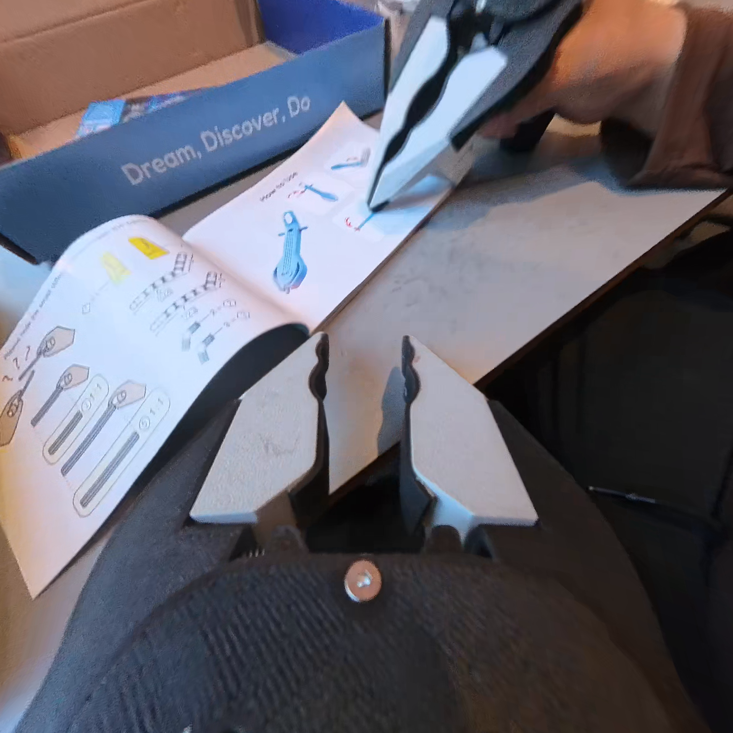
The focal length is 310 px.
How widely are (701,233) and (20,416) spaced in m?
1.657

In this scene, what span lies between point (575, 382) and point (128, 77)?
54.2 centimetres

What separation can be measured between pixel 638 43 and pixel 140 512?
0.333m

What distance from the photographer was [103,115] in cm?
30.6

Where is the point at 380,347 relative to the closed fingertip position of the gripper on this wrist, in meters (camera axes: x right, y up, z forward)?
(0.008, -0.004, 0.025)

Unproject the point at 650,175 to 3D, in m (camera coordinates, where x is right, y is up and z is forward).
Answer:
(0.204, 0.137, 0.221)

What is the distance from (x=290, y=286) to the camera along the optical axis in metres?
0.196

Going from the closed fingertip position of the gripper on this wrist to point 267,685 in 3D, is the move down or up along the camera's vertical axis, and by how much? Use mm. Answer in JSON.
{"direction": "down", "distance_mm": 56}

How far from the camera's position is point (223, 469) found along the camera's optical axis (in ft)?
0.238

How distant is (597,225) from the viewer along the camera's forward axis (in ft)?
0.694

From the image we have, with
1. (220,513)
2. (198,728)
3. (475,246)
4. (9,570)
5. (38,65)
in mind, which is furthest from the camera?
(38,65)

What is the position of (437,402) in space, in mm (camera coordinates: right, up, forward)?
(21, -11, 92)

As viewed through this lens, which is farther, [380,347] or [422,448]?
[380,347]

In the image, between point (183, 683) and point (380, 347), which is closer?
point (183, 683)

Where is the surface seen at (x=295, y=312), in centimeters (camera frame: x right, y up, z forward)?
(-4.3, 3.3, 18.7)

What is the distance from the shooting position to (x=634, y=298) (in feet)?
0.949

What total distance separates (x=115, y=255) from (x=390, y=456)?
0.179m

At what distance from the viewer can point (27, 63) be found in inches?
11.26

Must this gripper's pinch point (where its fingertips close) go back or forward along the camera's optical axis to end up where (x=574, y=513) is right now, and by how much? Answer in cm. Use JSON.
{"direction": "back", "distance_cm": 8.9}

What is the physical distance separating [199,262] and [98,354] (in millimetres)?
67

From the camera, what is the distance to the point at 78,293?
162mm

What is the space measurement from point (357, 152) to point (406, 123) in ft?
0.259

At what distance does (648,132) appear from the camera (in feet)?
0.741

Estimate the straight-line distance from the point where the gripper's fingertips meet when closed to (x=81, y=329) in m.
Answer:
0.146

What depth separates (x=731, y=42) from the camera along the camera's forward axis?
7.51 inches

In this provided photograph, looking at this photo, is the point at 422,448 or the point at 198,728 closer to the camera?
the point at 198,728

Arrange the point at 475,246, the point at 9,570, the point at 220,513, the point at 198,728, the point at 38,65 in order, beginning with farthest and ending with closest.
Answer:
the point at 38,65 → the point at 475,246 → the point at 9,570 → the point at 220,513 → the point at 198,728
